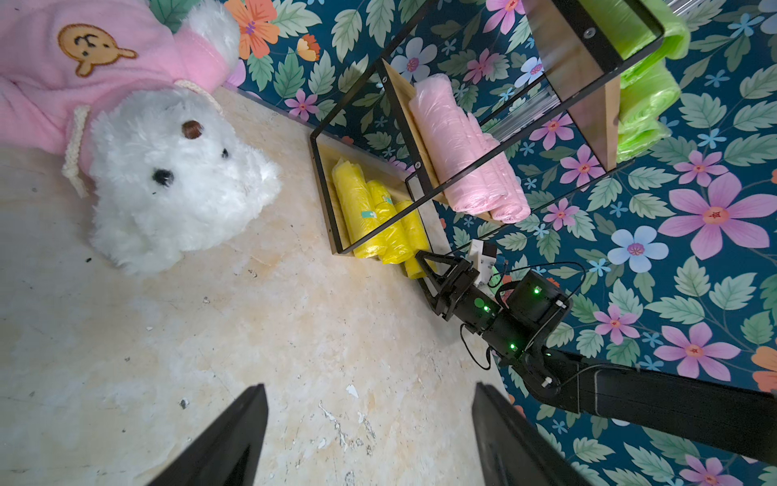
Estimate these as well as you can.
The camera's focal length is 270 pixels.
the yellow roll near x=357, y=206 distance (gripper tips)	33.3 centimetres
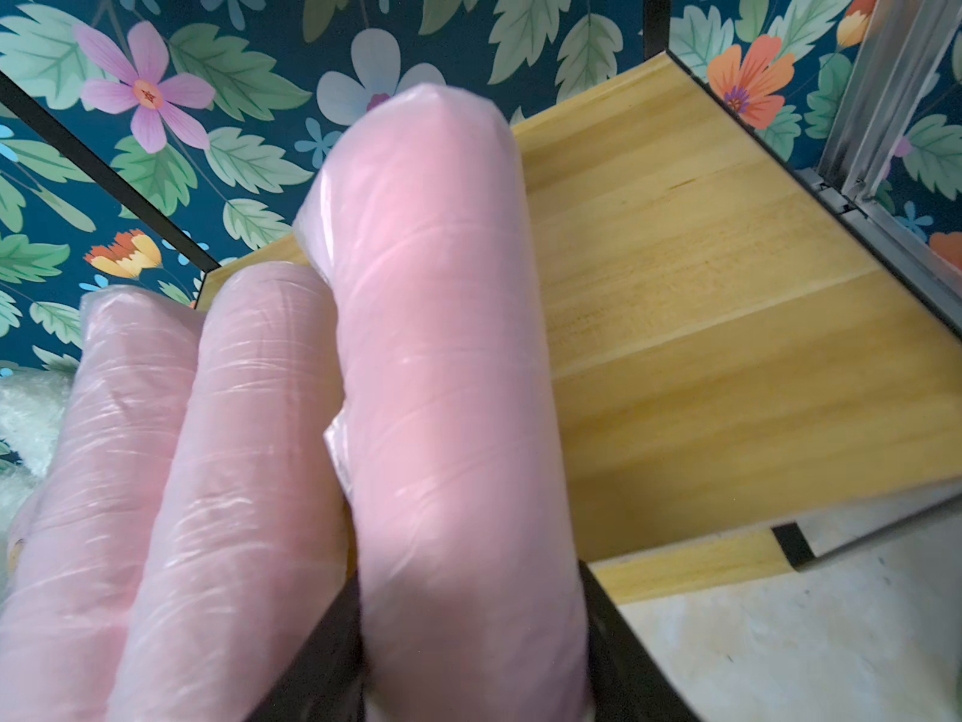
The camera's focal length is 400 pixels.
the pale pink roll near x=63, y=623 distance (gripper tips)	11.2 centimetres
